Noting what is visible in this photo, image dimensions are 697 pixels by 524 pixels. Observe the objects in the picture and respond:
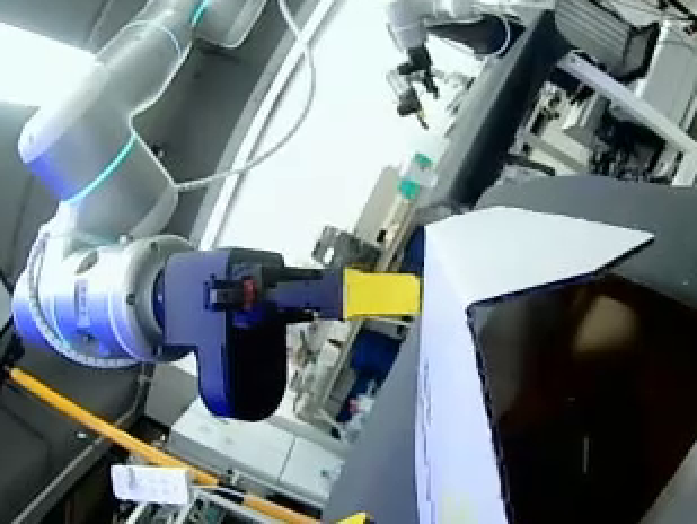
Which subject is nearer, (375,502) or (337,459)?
(375,502)

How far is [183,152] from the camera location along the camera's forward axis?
4.75 meters

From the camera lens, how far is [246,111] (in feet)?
15.30

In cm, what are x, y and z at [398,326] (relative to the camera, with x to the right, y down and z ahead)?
(49.4, 64.0, 471.9)

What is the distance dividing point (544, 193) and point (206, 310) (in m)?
0.30

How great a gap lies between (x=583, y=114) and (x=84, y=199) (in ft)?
6.77

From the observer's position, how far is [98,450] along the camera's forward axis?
158.67 inches

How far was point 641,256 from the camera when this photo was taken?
0.628 ft

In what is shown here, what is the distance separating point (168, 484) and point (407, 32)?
4.761 ft

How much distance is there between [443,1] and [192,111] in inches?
155.07

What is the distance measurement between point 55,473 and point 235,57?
13.949 feet

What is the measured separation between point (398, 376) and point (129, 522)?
3074 millimetres

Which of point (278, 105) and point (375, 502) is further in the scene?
point (278, 105)

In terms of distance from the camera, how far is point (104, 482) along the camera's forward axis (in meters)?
4.11

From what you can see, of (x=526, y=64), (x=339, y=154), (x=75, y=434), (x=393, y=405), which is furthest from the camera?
(x=339, y=154)

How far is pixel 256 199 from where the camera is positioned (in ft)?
16.59

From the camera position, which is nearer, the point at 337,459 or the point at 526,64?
the point at 526,64

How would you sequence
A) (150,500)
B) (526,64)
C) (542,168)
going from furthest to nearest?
1. (542,168)
2. (526,64)
3. (150,500)

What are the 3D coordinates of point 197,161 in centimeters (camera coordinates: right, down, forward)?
(-159.1, -108.0, 476.8)

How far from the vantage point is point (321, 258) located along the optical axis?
186.05 inches

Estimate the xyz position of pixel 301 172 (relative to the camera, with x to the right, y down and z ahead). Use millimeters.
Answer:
(-508, -939, 4943)

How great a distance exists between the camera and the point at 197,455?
12.785ft

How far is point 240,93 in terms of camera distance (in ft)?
15.23
